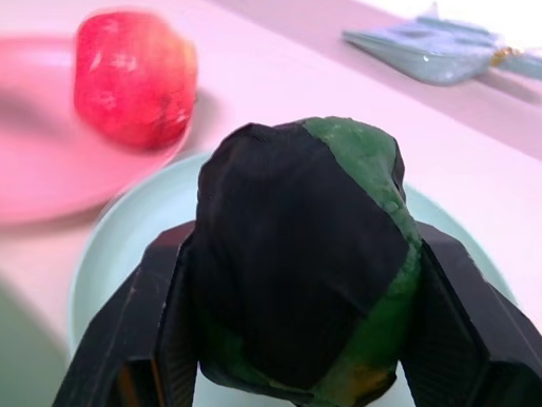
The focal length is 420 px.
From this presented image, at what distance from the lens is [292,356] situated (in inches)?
2.64

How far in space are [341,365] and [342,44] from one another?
0.448m

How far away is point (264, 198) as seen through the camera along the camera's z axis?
69 millimetres

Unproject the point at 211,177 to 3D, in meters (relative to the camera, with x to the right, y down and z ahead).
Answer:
(-0.012, -0.005, 0.081)

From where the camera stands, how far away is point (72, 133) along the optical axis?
26.1cm

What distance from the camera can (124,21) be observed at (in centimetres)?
23.1

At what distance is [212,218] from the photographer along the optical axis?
0.073m

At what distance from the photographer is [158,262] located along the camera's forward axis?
7.1 centimetres

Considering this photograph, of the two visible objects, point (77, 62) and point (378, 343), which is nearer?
point (378, 343)

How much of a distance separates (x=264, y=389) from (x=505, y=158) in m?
0.333

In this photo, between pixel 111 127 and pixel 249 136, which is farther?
pixel 111 127

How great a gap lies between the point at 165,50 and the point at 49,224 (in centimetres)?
11.7

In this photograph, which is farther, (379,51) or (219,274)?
(379,51)

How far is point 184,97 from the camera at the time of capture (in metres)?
0.251

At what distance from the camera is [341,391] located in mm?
70

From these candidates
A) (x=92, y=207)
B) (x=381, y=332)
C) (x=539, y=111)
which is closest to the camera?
(x=381, y=332)

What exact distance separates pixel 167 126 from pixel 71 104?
3.43 inches

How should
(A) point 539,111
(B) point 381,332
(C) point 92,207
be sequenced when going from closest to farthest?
1. (B) point 381,332
2. (C) point 92,207
3. (A) point 539,111

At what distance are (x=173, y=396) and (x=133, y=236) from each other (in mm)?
150

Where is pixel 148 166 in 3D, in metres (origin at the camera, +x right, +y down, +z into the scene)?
(-0.074, -0.022, 0.246)

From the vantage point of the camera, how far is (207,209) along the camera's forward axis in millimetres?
76

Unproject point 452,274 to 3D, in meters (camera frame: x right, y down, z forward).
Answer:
(0.029, 0.011, 0.067)
